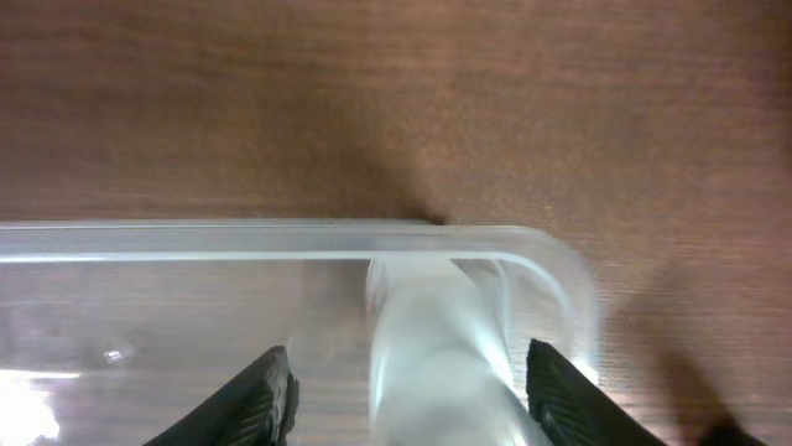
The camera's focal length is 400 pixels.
1. What's the camera depth reading for the container at (146, 304) (centimeters)? Number only.
17.8
2. How far does the container at (146, 304) sit to either side of the jaws (centimeters)?
11.0 to the left
